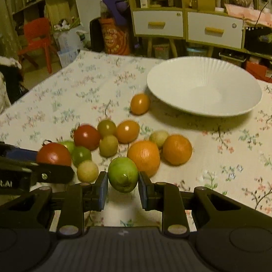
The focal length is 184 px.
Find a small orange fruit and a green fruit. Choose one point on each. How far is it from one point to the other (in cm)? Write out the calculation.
Small orange fruit: pixel (140, 103), depth ≈ 29.4 cm
Green fruit: pixel (123, 174), depth ≈ 13.7 cm
Difference across the image ≈ 8.4 cm
Depth difference = 29.4 − 13.7 = 15.7 cm
Straight-line distance = √(difference across the image² + depth difference²) = √(8.4² + 15.7²) = 17.8 cm
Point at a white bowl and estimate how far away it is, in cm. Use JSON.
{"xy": [204, 86], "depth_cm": 33.2}
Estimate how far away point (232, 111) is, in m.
0.23
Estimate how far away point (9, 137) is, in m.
0.32
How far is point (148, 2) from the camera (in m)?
1.03
